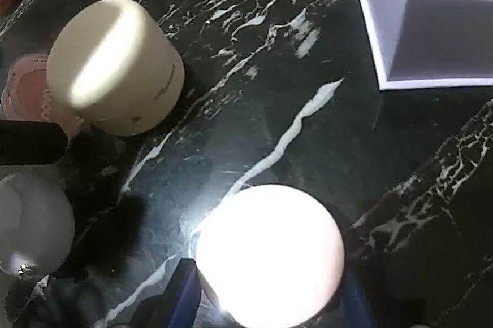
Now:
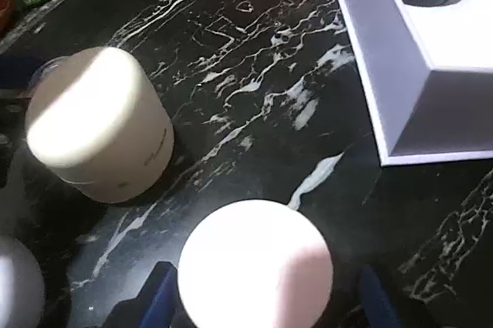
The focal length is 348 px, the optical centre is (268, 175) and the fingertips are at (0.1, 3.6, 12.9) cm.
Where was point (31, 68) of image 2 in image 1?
[49, 24]
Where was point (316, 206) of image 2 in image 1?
[316, 129]
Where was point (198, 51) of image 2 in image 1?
out of view
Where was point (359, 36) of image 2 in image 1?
out of view
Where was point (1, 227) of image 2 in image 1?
[33, 168]
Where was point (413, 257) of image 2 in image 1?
[409, 178]
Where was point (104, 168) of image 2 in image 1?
[116, 106]
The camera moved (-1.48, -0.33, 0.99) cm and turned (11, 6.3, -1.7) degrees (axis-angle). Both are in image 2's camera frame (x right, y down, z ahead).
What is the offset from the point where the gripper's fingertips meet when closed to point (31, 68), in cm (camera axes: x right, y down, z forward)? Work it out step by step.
Same point in image 1: (49, 24)
Lens distortion: too large to triangulate
Estimated depth ≈ 16.8 cm
Right of the camera ≈ -14.4 cm
Down from the camera ≈ -6.5 cm
Offset = (right, down, depth) - fingertips = (-14.4, -6.5, 16.8) - (0.1, 3.6, 12.9) = (-14.5, -10.1, 3.9) cm
Between the fingers? no
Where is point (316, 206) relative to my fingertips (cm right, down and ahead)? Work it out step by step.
Same point in image 1: (316, 129)
Lens distortion: small
Corrected for the turn = (316, 129) rotated by (-11, -6.3, 1.7) degrees = (277, 197)
Parallax in x = 277 - 316 = -39 px
Pixels from centre = 277 - 268 = 9 px
Depth = (focal length × move right - pixels from centre × move ahead) / parallax = (348 × (-1.48) - 9 × 0.99) / (-39) = (-515.04 - 8.91) / (-39) = -523.95 / (-39) = 13.4 cm
Right of the camera = (x - centre x) × depth / focal length = (316 - 268) × 13.4 / 348 = 1.8 cm
Down from the camera = (y - centre y) × depth / focal length = (206 - 175) × 13.4 / 348 = 1.2 cm
Offset = (right, down, depth) - fingertips = (1.8, 1.2, 13.4) - (0.1, 3.6, 12.9) = (1.7, -2.4, 0.5) cm
Between the fingers? no
